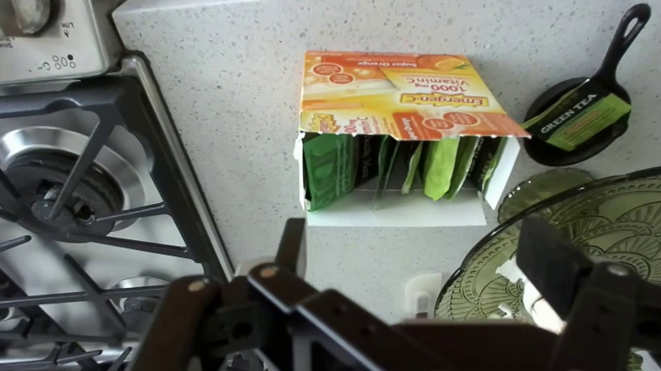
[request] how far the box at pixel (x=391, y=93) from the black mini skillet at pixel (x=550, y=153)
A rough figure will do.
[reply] roughly 207 millimeters
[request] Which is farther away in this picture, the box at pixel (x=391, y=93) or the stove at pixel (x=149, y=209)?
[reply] the stove
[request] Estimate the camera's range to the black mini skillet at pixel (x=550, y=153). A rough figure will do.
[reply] roughly 385 millimeters
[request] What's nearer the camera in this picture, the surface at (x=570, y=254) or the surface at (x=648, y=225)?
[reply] the surface at (x=570, y=254)
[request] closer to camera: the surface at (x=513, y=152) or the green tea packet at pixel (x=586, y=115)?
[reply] the surface at (x=513, y=152)
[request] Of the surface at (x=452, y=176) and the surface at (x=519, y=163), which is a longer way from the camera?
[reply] the surface at (x=519, y=163)
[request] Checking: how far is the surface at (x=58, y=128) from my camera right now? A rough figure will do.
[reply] roughly 401 millimeters
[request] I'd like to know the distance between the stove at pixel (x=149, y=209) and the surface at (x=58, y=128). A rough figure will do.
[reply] roughly 128 millimeters
